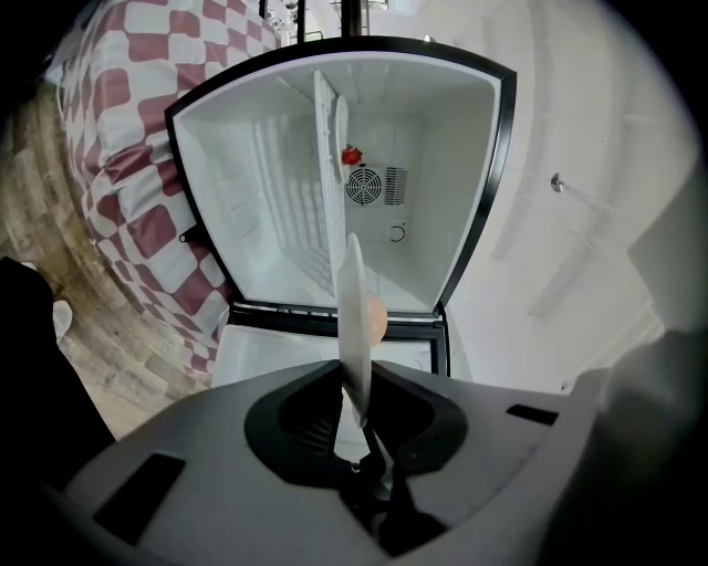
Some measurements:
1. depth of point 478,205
Maybe 6.7 inches.
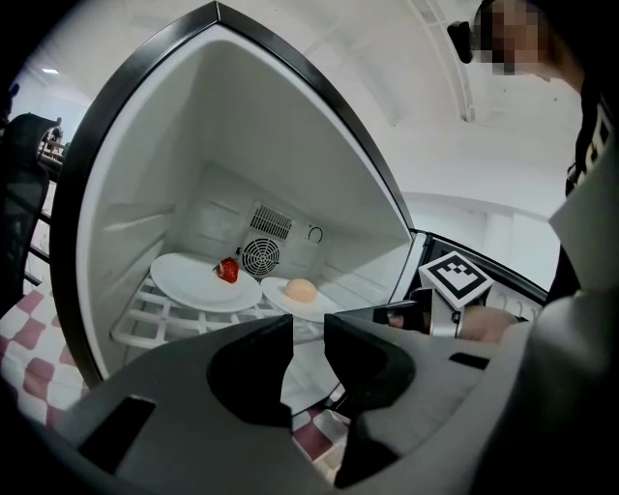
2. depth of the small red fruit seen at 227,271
Maybe 7.6 inches.
